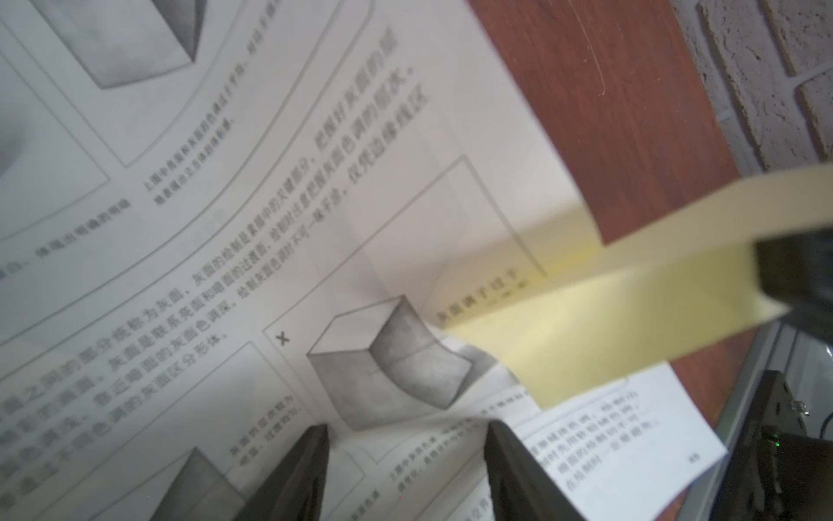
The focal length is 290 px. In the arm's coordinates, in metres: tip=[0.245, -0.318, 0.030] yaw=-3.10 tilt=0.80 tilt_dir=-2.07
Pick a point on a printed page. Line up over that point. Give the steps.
Printed page: pixel (225, 225)
Spot straight below the gripper: (404, 424)
Gap right in the picture ≈ -0.059 m
Gap up in the picture ≈ 0.058 m
Picture right, in the arm's axes = (cos(yaw), sin(yaw)) = (cos(-3.10), sin(-3.10)) = (-0.999, -0.042)
Picture up, in the arm's axes = (-sin(yaw), cos(yaw)) = (0.042, -0.999)
Move = gap right × picture right + gap up × picture up = -0.059 × (-0.999, -0.042) + 0.058 × (0.042, -0.999) = (0.061, -0.055) m
New position = tip + move = (0.245, -0.318) + (0.061, -0.055) = (0.306, -0.373) m
Length of the move = √(0.061² + (-0.055)²) = 0.082 m
Lined up before the move (within 0.02 m)? 0.082 ≥ 0.02, so no
